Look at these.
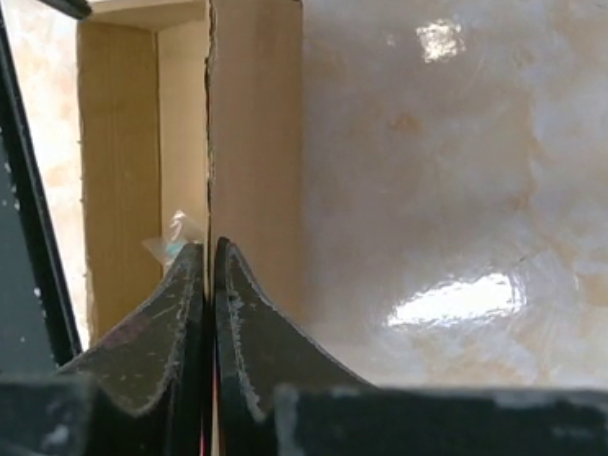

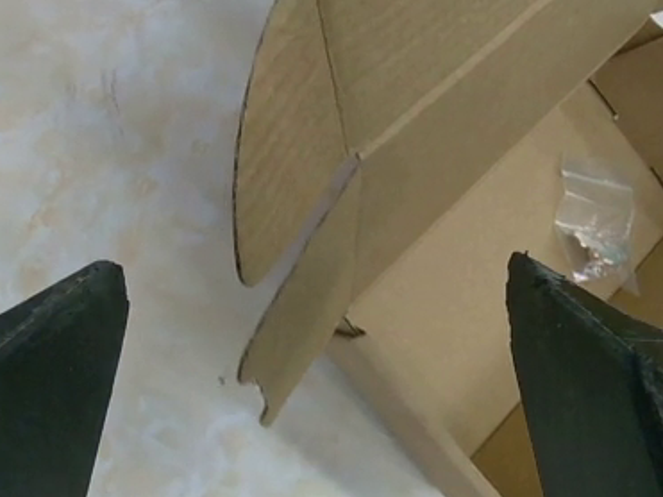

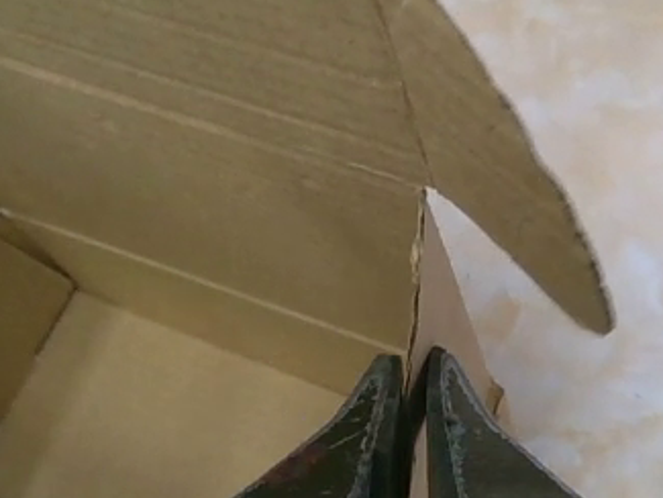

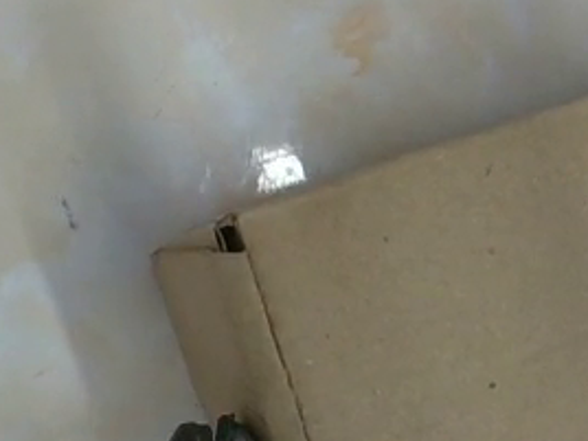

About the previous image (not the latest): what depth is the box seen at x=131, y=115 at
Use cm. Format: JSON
{"answer_cm": 16.9}

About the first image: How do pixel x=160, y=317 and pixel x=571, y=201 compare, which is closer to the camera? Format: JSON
{"answer": "pixel x=160, y=317"}

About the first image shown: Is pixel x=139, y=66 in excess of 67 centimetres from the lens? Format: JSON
{"answer": false}

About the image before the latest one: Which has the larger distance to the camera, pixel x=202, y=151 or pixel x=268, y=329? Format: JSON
{"answer": "pixel x=268, y=329"}

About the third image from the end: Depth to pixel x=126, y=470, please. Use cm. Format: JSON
{"answer_cm": 27.5}

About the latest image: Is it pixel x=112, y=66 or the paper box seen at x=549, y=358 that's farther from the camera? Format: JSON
{"answer": "pixel x=112, y=66"}

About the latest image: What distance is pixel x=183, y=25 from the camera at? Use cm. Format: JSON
{"answer_cm": 18.1}

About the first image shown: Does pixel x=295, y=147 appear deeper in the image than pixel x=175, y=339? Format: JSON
{"answer": true}

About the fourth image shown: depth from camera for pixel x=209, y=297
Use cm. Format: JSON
{"answer_cm": 14.5}

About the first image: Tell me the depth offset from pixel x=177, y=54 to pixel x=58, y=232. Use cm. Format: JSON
{"answer_cm": 4.8}

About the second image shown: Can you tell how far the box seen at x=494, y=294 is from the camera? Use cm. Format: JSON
{"answer_cm": 30.6}

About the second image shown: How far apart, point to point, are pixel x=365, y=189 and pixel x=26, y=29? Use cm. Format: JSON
{"answer_cm": 23.7}

